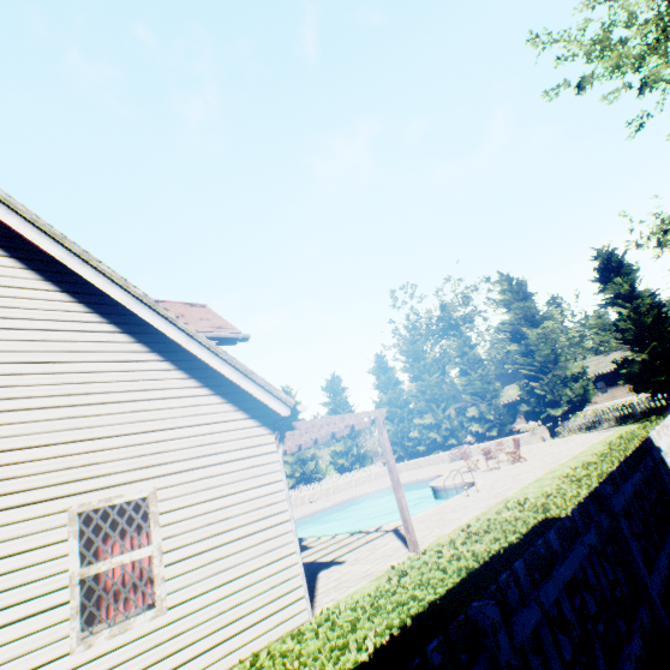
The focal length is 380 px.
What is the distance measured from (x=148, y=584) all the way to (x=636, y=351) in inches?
1220

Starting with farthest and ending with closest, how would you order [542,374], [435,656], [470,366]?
[470,366]
[542,374]
[435,656]

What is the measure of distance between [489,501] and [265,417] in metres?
8.15

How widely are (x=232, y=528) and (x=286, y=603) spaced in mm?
1475

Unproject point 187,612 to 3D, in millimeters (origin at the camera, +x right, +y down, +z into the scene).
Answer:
(-1963, 3741, 5327)

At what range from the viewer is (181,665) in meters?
5.07

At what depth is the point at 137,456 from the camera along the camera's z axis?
568 centimetres

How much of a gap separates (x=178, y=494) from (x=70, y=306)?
321 cm

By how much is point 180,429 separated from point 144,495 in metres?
1.03

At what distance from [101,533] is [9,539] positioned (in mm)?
1018

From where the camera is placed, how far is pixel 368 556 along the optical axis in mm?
9196

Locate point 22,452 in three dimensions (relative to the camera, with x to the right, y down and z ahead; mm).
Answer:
(-3828, 1438, 4928)

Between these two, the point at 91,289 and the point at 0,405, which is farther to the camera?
the point at 91,289

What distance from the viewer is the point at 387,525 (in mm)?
12162

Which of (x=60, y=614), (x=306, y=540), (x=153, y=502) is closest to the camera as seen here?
(x=60, y=614)

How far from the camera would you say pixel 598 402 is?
145 feet

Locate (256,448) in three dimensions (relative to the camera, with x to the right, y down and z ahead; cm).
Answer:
(-137, 200, 688)

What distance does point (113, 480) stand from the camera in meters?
5.39

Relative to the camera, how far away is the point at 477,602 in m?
2.17

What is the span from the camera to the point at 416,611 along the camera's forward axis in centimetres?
502

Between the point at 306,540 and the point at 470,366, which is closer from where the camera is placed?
the point at 306,540

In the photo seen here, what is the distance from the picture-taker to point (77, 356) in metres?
5.71
